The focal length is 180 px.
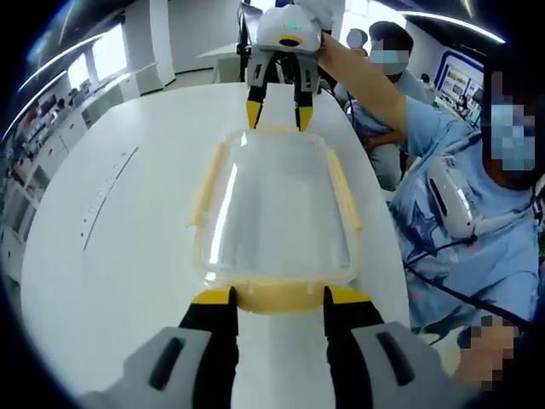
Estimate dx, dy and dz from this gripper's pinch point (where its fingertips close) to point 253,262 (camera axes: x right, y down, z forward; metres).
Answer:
(-0.022, 0.010, 0.054)

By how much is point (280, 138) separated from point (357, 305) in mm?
225

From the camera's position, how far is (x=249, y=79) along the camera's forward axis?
0.198 metres

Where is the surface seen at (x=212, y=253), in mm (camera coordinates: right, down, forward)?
(-70, 54, 181)

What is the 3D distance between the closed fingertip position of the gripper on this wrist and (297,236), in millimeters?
78

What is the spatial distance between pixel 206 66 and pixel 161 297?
498.4 centimetres

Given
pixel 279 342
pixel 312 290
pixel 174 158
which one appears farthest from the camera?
pixel 174 158

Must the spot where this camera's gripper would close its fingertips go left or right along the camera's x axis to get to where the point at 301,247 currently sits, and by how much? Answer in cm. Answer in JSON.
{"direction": "right", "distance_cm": 3.0}

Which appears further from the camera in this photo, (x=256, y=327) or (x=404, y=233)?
(x=404, y=233)

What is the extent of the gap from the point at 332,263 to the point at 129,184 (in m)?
0.392

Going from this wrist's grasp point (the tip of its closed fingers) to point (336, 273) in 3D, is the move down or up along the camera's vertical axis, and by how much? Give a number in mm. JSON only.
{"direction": "down", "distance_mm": 25}

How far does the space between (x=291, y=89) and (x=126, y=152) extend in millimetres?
587

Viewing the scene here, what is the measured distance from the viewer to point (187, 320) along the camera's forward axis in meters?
0.063

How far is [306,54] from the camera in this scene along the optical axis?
0.590 ft

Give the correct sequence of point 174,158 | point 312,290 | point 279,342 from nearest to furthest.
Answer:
point 312,290 < point 279,342 < point 174,158

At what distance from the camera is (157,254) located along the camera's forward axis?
0.209m

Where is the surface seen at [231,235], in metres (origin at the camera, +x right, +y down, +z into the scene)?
(-0.051, 0.036, 0.194)

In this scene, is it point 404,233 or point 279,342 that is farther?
point 404,233

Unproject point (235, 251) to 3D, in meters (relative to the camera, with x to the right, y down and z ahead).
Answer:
(-0.044, 0.052, 0.184)

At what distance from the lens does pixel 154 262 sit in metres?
0.202

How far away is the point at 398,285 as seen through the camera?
20.1 cm

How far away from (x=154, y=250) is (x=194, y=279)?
8.1 cm

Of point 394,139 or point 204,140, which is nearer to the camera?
point 204,140

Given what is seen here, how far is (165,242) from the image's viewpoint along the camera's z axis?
8.72 inches

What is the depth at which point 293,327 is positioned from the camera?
0.569 ft

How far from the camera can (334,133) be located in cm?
40.5

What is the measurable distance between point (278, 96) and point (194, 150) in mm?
350
